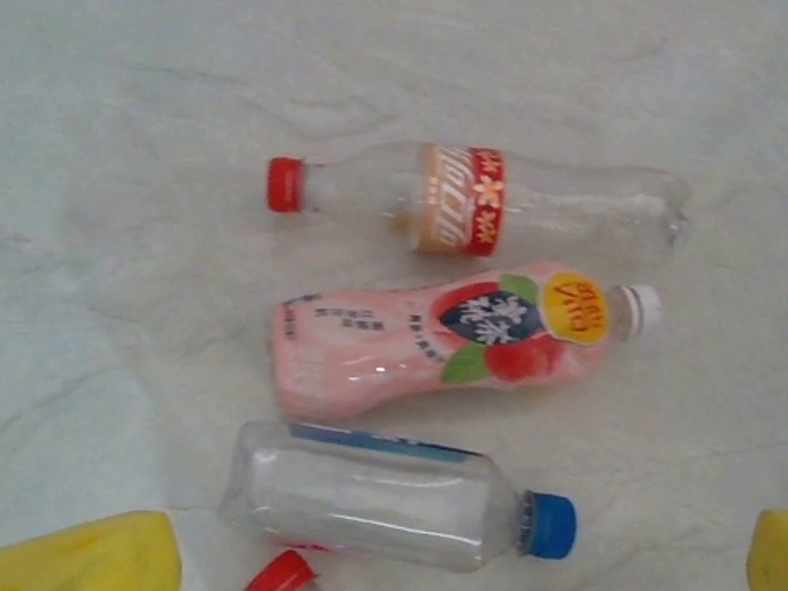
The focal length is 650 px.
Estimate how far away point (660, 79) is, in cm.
49.4
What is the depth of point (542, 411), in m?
0.369
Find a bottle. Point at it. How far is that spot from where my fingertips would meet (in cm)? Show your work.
Where the fingertips would meet: at (463, 544), depth ≈ 9.3 cm
Bottle: at (320, 488), depth ≈ 27.5 cm
Forward = object depth − fingertip depth = 27.5 − 9.3 = 18.2 cm
Right of the fingertips ≈ -6.0 cm
Down from the fingertips ≈ 4.5 cm
Distance = √(forward² + right² + down²) = √(18.2² + (-6.0)² + 4.5²) = 19.7 cm
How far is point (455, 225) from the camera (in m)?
0.348
